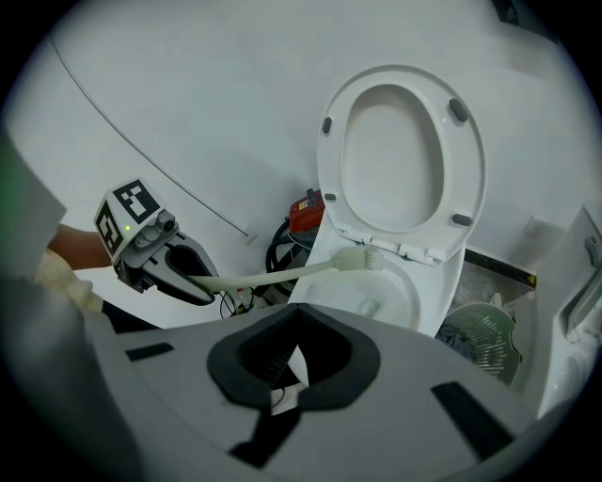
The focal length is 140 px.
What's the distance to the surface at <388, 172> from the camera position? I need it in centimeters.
Somewhere near 27.4 centimeters.
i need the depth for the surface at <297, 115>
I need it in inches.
About 26.0 inches.
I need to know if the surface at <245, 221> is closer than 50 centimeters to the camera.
no
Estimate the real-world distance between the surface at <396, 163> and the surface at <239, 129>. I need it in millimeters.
718 millimeters
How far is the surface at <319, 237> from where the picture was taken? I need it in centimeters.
Somewhere near 47.9 centimeters.
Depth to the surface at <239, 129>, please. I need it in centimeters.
I'd estimate 58.1 centimeters.
